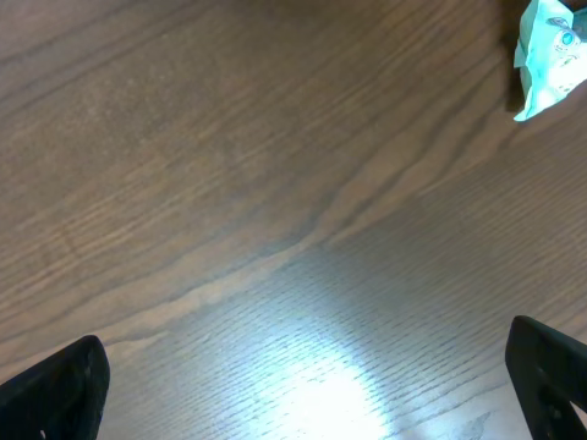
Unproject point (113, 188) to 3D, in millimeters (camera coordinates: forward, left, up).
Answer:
(295, 134, 23)

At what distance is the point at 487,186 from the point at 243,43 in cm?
20.5

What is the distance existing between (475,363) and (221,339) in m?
0.198

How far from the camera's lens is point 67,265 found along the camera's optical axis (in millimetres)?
302

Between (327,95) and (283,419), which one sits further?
(283,419)

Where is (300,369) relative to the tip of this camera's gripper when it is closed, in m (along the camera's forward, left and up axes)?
(0.215, -0.005, -0.082)

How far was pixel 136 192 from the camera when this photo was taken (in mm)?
295

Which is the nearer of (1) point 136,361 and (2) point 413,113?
(2) point 413,113

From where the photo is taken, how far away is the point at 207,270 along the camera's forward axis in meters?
0.301

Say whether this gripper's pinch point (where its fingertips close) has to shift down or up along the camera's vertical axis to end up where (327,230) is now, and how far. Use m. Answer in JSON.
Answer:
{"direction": "up", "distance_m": 0.027}

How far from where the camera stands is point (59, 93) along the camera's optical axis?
287 millimetres

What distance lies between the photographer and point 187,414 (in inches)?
12.41

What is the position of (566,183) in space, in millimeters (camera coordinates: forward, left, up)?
(290, -202, 27)

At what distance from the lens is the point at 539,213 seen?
11.52 inches

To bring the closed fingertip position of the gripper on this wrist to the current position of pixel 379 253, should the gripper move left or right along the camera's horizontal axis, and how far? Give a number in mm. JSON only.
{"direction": "right", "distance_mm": 64}

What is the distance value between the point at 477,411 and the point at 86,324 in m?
0.315

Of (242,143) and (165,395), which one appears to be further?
(165,395)

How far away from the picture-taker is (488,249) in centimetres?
29.6

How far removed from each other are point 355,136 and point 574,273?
0.646 feet

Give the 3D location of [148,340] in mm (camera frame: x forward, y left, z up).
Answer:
(308, 112, -94)

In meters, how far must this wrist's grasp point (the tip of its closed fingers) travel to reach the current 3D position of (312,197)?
0.206

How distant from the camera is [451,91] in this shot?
283mm

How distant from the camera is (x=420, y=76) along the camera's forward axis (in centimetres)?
28.2

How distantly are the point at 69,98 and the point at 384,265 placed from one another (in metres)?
0.263

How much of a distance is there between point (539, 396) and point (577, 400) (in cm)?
1.2
